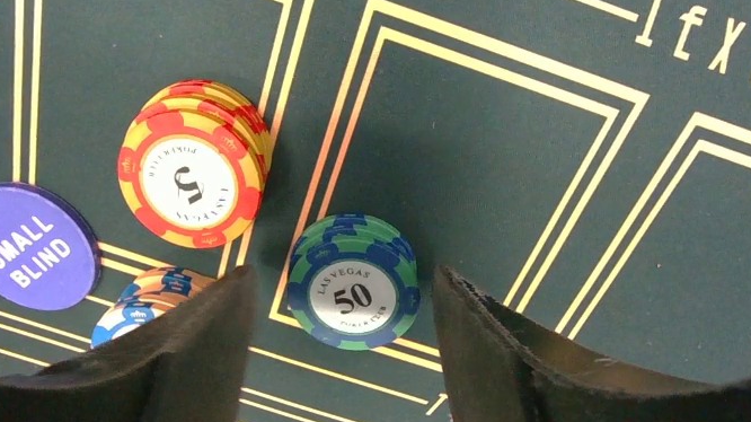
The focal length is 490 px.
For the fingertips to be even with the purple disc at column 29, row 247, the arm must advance 0.021 metres.
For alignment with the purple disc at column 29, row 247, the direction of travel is left.
